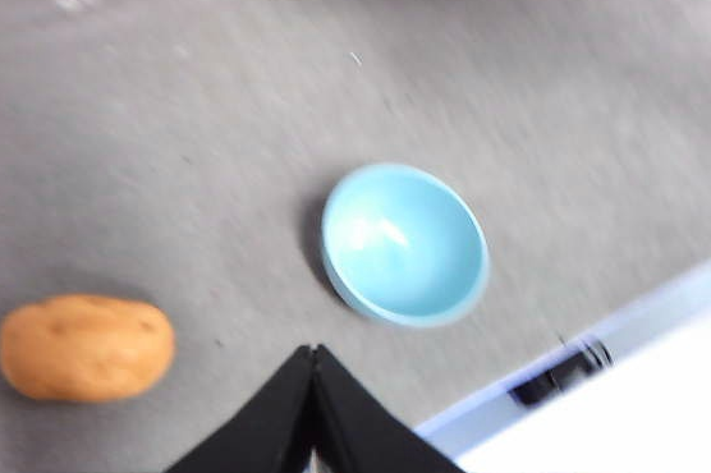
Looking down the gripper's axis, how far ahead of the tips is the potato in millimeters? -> Around 168 millimetres to go.
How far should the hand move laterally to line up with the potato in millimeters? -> I'd say 121 millimetres to the left.
